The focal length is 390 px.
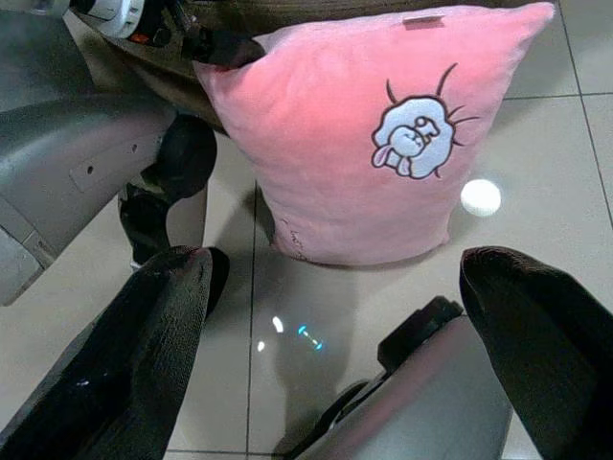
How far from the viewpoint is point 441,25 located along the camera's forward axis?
28.5cm

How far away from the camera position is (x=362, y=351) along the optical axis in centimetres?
58.9

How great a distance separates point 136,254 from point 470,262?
0.43m

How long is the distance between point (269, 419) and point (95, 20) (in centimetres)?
54.5

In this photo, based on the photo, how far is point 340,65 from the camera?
30.2 cm

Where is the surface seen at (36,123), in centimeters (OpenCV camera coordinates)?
(-17.5, -6.7, 25.5)

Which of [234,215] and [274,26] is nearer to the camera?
[274,26]

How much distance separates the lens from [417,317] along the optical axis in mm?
278

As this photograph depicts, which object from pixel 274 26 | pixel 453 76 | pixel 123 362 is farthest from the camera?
pixel 274 26

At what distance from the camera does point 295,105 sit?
31.6 centimetres

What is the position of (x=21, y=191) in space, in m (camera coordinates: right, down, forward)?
(-0.173, -0.021, 0.238)

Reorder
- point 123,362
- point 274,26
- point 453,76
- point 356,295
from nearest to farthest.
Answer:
point 123,362, point 453,76, point 274,26, point 356,295

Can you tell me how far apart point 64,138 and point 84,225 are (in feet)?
0.23

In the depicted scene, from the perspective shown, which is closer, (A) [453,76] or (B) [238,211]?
(A) [453,76]

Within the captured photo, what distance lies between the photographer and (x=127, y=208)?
0.42 meters

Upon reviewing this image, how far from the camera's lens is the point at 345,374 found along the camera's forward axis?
0.58m

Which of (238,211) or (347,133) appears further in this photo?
(238,211)

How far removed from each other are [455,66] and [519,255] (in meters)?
0.25

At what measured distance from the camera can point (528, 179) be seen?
635mm

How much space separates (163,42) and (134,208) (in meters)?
0.22

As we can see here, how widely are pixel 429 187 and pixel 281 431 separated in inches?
16.61

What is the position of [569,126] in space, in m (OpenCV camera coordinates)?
(0.455, -0.170, 0.658)

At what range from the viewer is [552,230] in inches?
23.86
